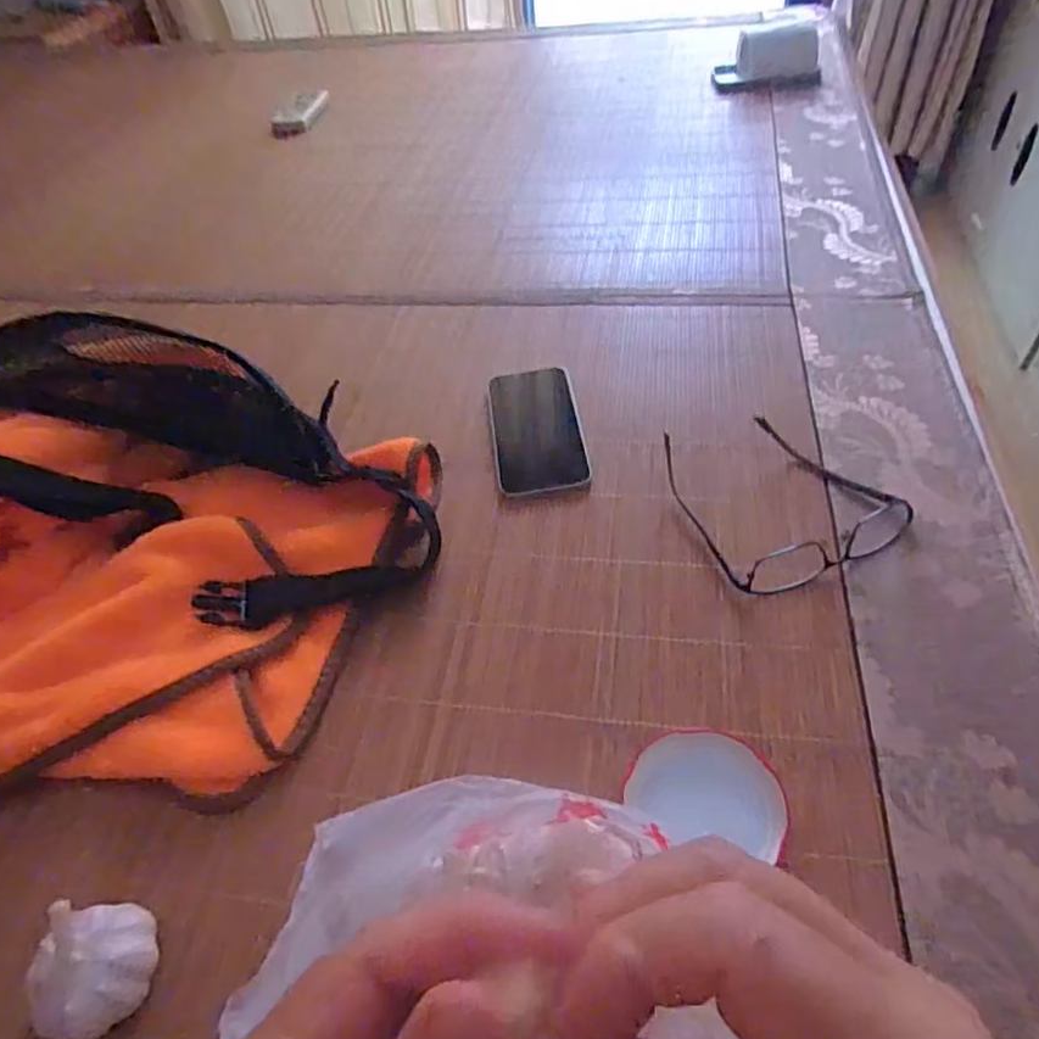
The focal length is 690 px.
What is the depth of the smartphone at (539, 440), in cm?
56.9
